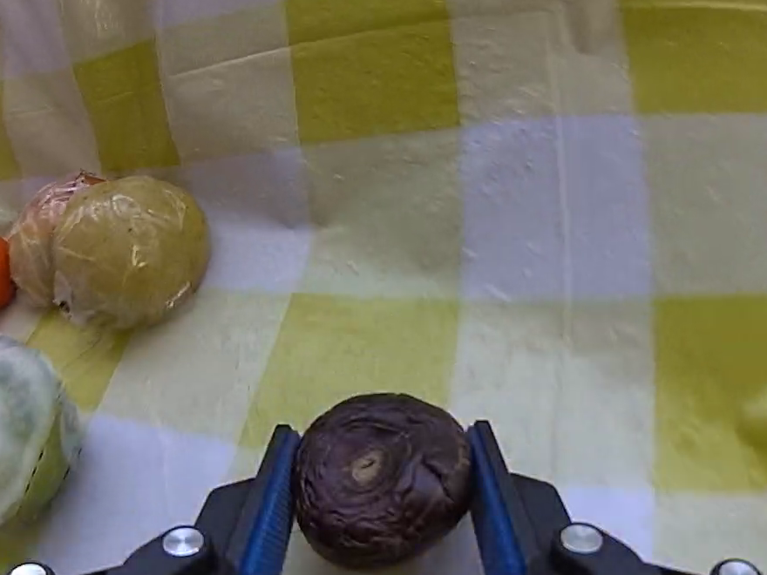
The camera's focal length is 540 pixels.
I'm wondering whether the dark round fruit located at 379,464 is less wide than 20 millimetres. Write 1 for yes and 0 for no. 0
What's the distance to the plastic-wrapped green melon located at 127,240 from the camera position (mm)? 161 millimetres
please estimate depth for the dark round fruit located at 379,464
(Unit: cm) 10.4 centimetres
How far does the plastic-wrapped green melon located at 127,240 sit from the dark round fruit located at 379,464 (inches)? 4.5 inches
